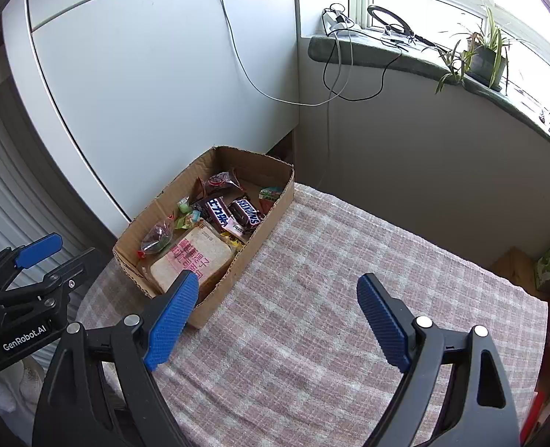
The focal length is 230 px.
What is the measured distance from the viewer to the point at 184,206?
0.37 meters

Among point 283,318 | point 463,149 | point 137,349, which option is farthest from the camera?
point 463,149

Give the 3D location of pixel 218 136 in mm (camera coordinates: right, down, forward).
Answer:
(-124, -191, 464)

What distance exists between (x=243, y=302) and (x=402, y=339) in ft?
0.79

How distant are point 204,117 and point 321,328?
423 mm

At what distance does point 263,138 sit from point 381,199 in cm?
46.0

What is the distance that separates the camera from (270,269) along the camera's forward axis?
0.31m

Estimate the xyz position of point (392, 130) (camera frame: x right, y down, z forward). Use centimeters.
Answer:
(33.9, -26.4, 55.0)

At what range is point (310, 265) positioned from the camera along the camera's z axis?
30.5 centimetres

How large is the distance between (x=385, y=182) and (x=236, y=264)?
62.4cm

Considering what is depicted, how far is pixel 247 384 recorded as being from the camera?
0.22 m

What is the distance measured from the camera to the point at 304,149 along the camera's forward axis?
810 mm

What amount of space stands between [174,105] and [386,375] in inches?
20.30

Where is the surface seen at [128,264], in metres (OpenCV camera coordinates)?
(-0.218, 0.064, 0.286)

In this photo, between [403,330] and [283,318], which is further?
[283,318]

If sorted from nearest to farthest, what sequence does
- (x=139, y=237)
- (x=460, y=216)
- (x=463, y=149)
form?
(x=139, y=237)
(x=463, y=149)
(x=460, y=216)

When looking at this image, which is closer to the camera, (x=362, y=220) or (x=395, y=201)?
(x=362, y=220)

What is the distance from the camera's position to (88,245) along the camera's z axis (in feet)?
1.28

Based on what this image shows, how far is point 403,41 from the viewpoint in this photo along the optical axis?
0.58 metres

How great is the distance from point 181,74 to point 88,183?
0.782 ft

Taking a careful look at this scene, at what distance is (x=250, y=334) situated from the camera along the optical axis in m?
0.26

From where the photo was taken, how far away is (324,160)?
78.3cm

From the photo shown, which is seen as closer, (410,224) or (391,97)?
(391,97)
